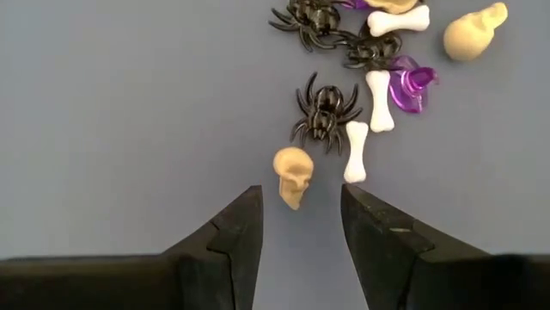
I'd like the distance from the camera to the tan skull at (292, 175).
=> 10.8 centimeters.
I'd like the distance from the camera to the point at (48, 125).
=> 12.5 centimeters.
I'd like the distance from the camera to the point at (470, 167).
=> 11.4 centimeters.
I'd like the distance from the camera to the point at (201, 91).
=> 12.0 centimeters.
I'd like the distance from the camera to the point at (157, 134).
=> 12.2 centimeters.
